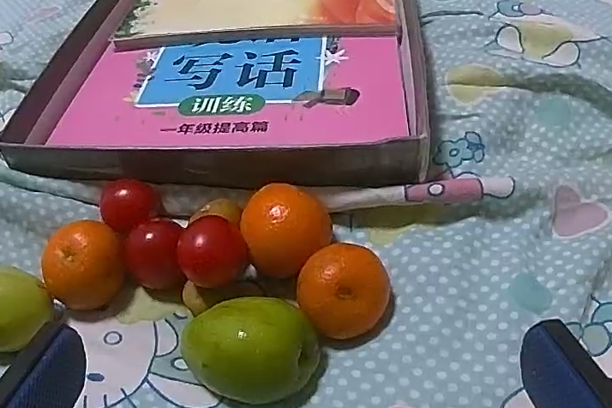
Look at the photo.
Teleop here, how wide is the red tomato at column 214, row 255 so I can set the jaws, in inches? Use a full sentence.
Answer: In reality, the red tomato at column 214, row 255 is 1in wide.
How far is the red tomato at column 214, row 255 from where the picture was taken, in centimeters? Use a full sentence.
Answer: The distance between the lens and the red tomato at column 214, row 255 is 20cm.
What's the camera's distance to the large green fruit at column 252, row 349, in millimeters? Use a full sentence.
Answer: Looking through the camera, the large green fruit at column 252, row 349 is about 180mm away.
